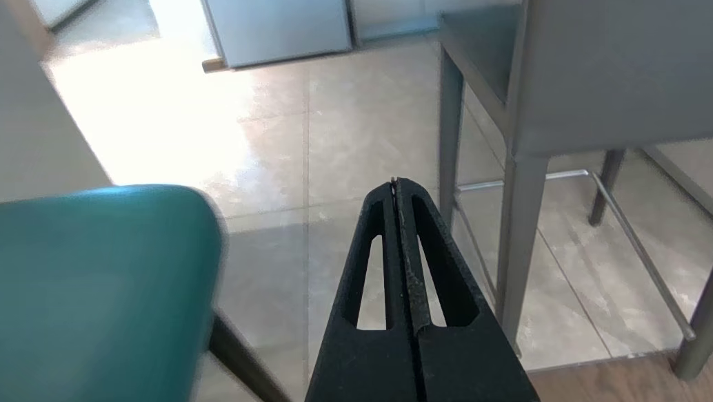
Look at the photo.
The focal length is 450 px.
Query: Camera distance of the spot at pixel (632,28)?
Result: I'd estimate 416 mm.
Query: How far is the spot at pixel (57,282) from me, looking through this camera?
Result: Its depth is about 316 mm.
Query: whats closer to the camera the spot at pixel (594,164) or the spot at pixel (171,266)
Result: That would be the spot at pixel (171,266).
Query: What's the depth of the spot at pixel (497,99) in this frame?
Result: Around 549 mm.
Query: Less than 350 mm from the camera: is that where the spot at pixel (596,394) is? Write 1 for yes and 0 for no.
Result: 0
